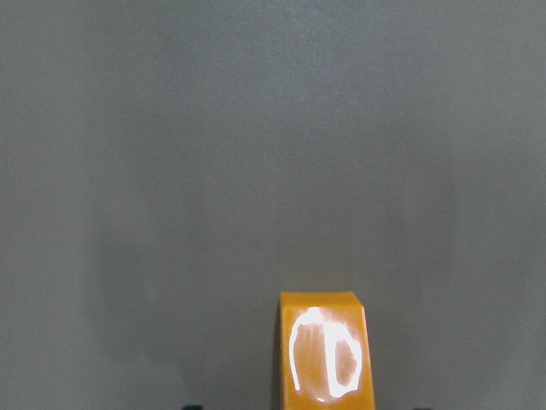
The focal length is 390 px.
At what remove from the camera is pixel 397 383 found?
0.171 meters

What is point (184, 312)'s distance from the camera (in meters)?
0.167

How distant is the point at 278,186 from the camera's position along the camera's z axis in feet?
0.543

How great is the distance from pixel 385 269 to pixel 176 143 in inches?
4.05

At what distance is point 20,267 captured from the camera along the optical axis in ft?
0.541

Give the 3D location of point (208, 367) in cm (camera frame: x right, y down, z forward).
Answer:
(-2.8, 7.0, 16.8)

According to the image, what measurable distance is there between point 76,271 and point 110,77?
0.082m

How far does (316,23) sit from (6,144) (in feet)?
0.450

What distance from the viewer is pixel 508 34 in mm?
164

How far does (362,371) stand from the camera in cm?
13.9

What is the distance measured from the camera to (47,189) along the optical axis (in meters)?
0.163

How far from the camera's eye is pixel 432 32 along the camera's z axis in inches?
6.44

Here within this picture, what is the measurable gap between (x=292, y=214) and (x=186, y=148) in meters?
0.052

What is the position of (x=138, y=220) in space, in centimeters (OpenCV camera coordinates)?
(-5.7, 0.7, 16.5)

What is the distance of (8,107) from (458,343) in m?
0.214

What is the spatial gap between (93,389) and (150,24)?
155 millimetres

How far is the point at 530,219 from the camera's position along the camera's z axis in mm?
168

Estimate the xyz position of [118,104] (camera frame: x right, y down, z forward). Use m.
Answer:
(-0.064, -0.041, 0.163)
